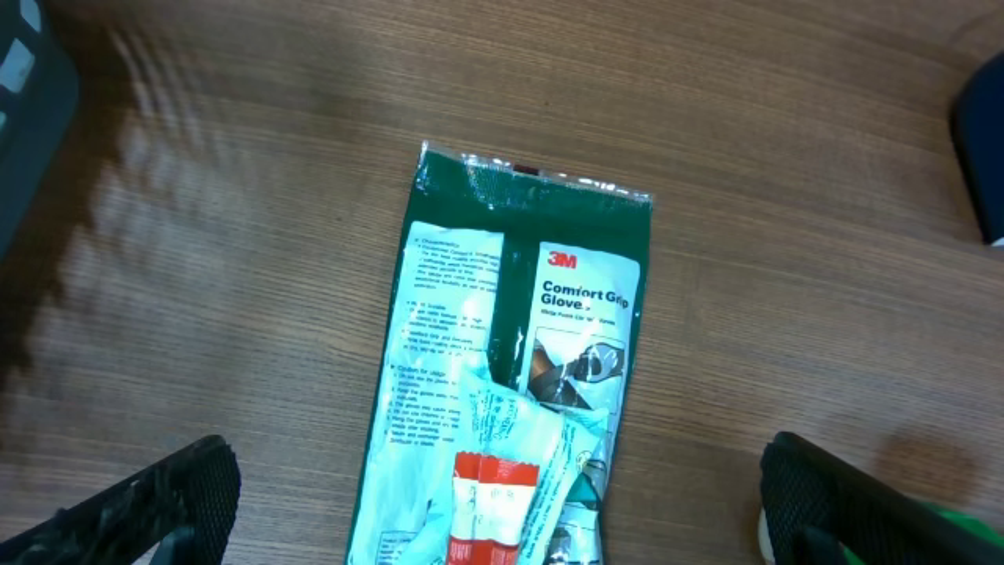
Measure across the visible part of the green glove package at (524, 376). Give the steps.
Physical size ≈ 12.6 cm
Endpoints: (384, 353), (624, 393)
Size in pixels = √((624 − 384)² + (393 − 353)²) = 243 px
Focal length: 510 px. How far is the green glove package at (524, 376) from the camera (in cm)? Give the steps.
Depth = focal length × physical size ÷ size in pixels = 510 × 12.6 ÷ 243 = 26.4 cm
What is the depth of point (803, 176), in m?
0.324
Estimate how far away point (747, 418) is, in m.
0.292
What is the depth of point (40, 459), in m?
0.239
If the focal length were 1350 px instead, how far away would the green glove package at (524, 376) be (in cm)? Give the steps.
Depth = focal length × physical size ÷ size in pixels = 1350 × 12.6 ÷ 243 = 70.0 cm
